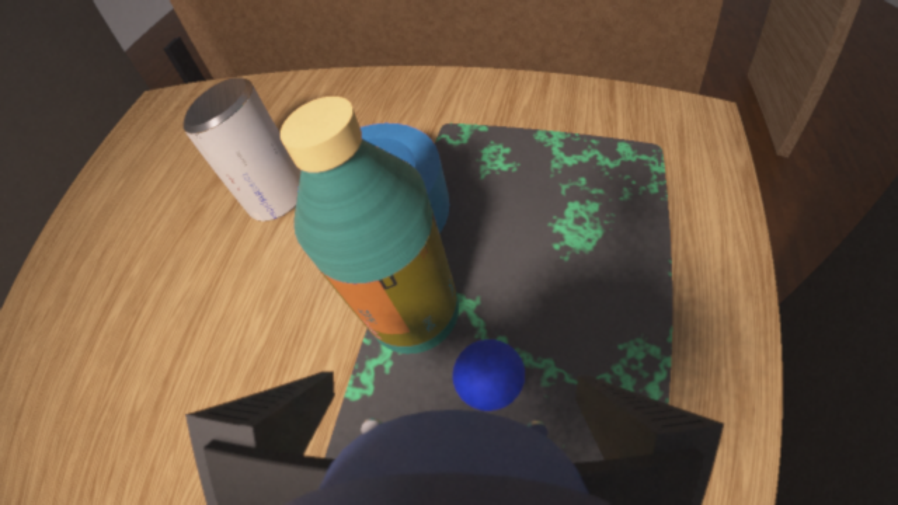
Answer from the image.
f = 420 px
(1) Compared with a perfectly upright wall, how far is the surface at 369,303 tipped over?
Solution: 0°
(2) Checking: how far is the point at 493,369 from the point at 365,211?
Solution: 112mm
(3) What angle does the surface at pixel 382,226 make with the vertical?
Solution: 30°
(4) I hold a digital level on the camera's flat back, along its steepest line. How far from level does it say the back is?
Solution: 33°
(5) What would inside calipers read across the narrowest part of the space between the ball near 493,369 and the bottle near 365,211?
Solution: 23mm
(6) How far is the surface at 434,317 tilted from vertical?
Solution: 0°
